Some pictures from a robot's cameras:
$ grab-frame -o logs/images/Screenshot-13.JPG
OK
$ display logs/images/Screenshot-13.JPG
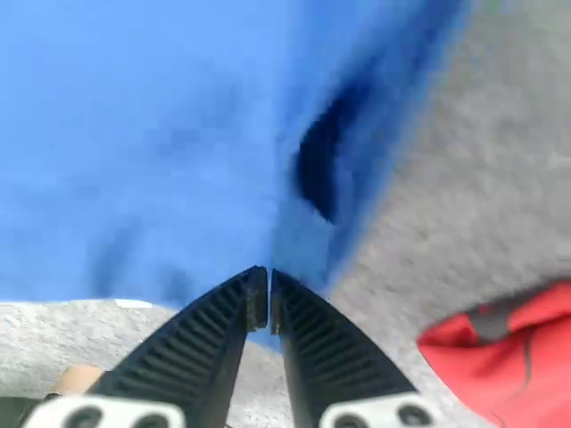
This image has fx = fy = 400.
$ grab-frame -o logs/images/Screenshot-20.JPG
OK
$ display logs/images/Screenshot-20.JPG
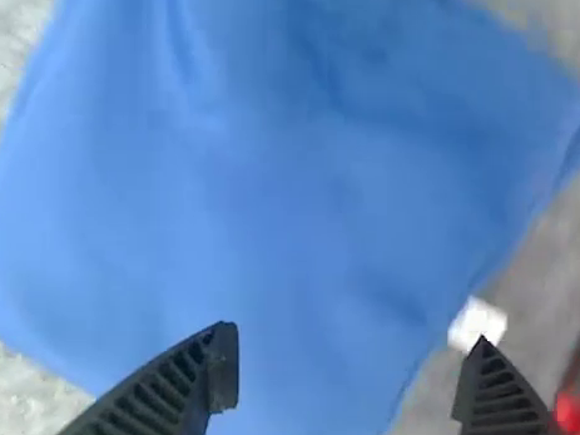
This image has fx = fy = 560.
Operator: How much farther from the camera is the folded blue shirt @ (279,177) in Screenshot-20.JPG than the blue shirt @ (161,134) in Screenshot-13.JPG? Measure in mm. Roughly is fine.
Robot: 51 millimeters
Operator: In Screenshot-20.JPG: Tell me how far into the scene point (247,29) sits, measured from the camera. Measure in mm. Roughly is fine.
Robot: 180 millimeters
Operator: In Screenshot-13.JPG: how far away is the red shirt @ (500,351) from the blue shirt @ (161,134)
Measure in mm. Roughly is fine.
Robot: 148 millimeters
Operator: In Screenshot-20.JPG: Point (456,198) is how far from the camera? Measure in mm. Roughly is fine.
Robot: 186 millimeters
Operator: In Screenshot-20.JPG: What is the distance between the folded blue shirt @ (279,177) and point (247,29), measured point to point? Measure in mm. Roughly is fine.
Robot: 47 millimeters
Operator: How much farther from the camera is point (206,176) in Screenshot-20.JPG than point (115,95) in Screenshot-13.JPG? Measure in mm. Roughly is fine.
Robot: 58 millimeters
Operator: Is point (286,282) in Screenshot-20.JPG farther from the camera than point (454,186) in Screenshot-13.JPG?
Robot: yes
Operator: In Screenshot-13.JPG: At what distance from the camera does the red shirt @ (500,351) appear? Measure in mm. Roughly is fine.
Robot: 154 millimeters
